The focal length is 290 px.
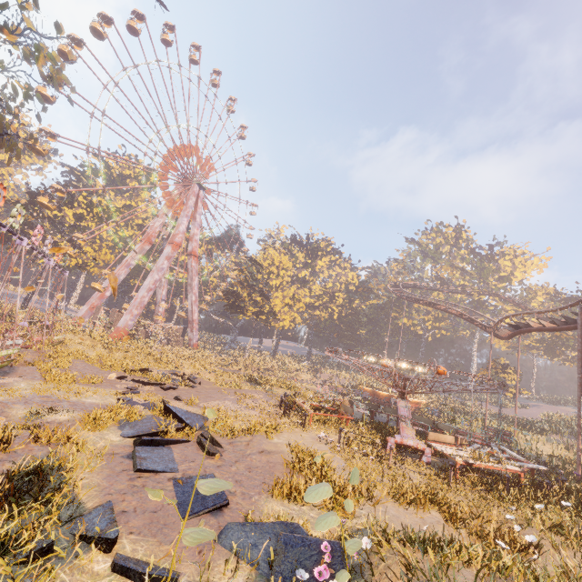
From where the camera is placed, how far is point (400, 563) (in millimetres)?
4727

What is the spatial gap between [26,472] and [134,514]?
2.36 meters

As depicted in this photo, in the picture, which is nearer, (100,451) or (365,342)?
(100,451)

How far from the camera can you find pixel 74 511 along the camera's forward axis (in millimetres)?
4930

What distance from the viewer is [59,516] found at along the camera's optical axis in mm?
4777

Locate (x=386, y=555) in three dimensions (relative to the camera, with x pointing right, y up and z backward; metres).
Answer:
(1.63, -4.54, -5.00)

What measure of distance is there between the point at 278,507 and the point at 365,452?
5045 mm

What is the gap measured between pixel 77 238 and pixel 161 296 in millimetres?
15434

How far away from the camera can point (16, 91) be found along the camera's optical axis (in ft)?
60.8

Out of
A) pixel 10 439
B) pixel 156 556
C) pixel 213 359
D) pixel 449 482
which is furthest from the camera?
pixel 213 359

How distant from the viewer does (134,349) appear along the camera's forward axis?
91.0 feet

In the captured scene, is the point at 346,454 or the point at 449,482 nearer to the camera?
the point at 449,482

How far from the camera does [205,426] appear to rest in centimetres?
1169

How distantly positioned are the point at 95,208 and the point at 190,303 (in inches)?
750

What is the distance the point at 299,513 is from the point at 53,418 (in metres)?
8.19

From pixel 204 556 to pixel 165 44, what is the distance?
57422mm

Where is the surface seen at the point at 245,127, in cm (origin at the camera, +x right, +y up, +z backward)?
(-976, 3471, -6188)

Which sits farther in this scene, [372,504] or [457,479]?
[457,479]

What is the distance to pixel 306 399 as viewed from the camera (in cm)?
1633

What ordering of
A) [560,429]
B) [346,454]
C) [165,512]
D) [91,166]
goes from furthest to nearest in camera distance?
[91,166], [560,429], [346,454], [165,512]

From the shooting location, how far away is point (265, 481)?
796cm

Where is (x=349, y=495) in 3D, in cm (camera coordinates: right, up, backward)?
(142, -494, -704)

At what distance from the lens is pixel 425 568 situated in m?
4.38
